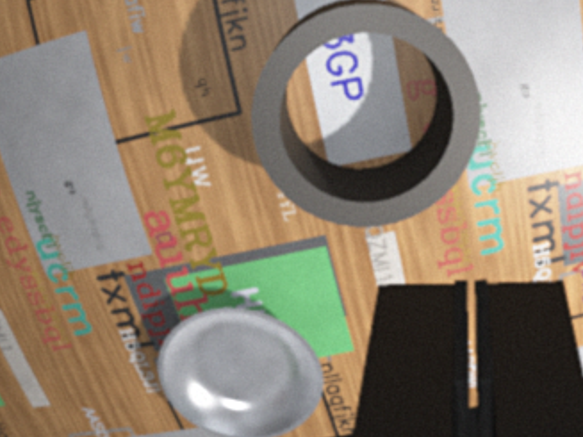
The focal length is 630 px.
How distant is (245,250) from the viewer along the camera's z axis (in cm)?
34.7

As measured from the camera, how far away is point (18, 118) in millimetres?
324

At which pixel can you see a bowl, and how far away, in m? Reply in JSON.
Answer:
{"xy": [239, 373], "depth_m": 0.376}

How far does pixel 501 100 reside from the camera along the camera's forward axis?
30.5 centimetres

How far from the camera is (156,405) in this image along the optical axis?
395 millimetres

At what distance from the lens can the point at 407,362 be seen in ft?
0.263

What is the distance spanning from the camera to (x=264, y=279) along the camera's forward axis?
0.353 meters
